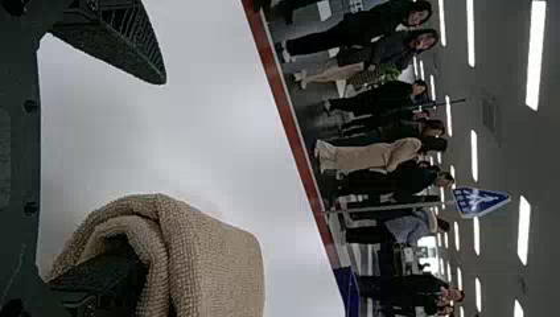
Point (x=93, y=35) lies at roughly 128 mm from the camera.
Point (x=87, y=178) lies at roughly 187 mm from the camera.
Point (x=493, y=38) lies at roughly 4390 mm from the camera.
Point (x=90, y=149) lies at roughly 191 mm from the camera.
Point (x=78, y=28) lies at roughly 122 mm from the camera.
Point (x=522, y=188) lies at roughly 4137 mm from the camera.
